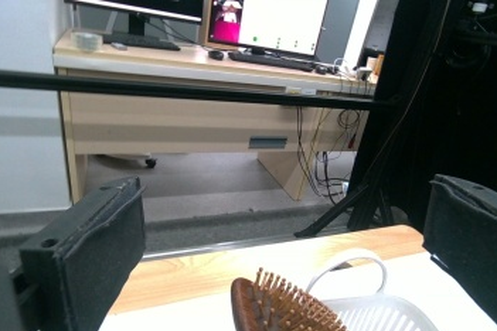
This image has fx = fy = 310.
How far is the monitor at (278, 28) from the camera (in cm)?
169.6
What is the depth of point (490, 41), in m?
1.115
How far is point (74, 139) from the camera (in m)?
1.239
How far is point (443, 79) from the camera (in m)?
1.294
